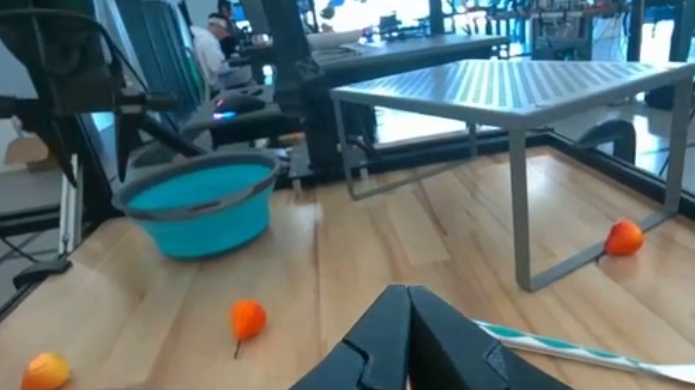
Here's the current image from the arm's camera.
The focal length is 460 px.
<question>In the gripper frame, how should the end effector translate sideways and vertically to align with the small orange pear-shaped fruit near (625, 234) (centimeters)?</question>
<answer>right: 22.4 cm, down: 10.0 cm</answer>
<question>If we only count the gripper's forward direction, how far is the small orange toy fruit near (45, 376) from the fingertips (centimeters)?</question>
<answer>19.1 cm</answer>
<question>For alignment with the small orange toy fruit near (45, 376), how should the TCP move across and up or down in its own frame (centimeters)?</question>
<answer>left: 26.2 cm, down: 17.9 cm</answer>
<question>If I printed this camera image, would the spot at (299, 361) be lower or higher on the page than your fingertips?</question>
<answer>lower</answer>
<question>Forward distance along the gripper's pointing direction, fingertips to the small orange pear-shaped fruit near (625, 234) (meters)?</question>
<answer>0.292 m</answer>
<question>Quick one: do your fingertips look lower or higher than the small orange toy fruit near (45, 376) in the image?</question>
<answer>higher</answer>
